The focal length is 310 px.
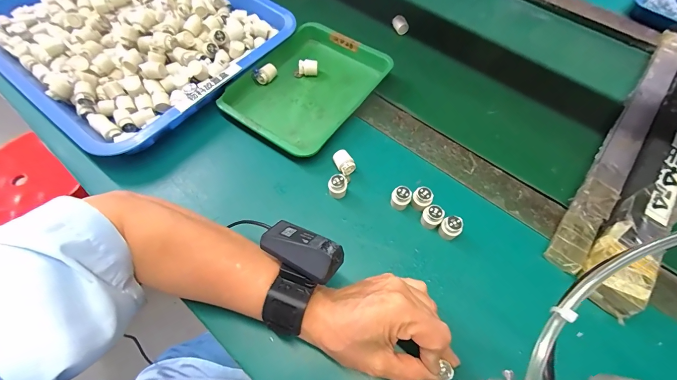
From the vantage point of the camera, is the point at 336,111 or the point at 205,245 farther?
the point at 336,111

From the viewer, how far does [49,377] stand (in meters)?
0.179

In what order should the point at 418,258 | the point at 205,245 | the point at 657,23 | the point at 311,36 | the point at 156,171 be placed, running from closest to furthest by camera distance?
the point at 205,245, the point at 418,258, the point at 156,171, the point at 311,36, the point at 657,23

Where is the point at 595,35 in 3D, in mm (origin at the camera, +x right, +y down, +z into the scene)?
(465, -281, 552)

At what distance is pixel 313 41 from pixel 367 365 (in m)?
0.456

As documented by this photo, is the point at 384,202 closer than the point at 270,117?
Yes

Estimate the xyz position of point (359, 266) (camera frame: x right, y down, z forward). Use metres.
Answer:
(0.023, 0.082, 0.329)

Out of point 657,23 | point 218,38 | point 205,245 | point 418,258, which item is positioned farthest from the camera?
point 657,23

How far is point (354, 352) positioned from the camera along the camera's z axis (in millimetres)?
234

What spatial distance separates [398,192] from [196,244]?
209mm

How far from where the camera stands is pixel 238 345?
0.284 meters

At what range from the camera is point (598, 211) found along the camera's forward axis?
0.341 m

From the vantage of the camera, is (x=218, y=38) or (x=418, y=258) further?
(x=218, y=38)

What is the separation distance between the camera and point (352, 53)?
0.467 metres

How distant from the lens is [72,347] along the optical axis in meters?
0.192

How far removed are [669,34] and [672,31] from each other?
0.015 metres

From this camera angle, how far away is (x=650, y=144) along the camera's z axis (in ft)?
1.246

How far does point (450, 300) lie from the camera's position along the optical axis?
12.06 inches

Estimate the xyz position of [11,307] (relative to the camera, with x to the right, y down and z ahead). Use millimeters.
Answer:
(-198, 71, 185)

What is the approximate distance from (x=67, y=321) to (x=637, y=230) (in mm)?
505

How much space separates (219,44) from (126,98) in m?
0.147

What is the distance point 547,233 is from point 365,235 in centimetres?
20.5

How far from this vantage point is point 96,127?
1.281ft
